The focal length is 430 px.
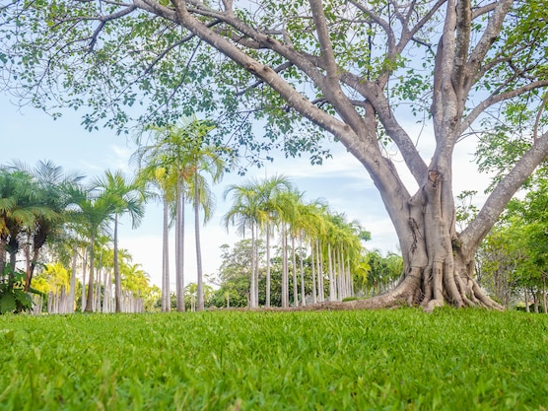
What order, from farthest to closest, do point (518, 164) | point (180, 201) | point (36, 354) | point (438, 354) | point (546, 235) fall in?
point (180, 201)
point (546, 235)
point (518, 164)
point (438, 354)
point (36, 354)

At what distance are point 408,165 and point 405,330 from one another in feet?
19.5

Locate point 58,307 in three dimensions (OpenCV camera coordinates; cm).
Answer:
(-2883, 1359, 5709)

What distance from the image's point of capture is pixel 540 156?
28.5 ft

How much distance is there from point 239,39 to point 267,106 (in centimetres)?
211

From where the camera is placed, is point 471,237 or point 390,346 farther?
point 471,237

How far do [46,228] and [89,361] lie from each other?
2431 centimetres

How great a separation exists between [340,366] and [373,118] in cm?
854

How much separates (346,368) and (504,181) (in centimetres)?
779

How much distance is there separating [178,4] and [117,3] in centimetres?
188

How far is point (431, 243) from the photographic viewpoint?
28.6ft

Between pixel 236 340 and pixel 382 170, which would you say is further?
pixel 382 170

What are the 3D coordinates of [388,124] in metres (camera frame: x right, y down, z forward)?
(2.68, -1.89, 9.98)

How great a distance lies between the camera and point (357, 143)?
9008mm

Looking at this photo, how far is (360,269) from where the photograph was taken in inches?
2351

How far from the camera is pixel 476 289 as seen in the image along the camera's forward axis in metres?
8.98

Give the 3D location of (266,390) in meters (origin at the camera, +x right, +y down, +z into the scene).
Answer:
(-0.03, 0.86, 1.99)

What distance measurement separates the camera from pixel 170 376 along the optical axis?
7.23 ft

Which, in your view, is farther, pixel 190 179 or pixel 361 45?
pixel 190 179

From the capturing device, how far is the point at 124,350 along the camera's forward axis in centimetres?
310

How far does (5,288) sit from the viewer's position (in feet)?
69.9

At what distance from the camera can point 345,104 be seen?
9.41 m

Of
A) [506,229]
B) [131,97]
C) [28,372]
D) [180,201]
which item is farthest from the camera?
[506,229]
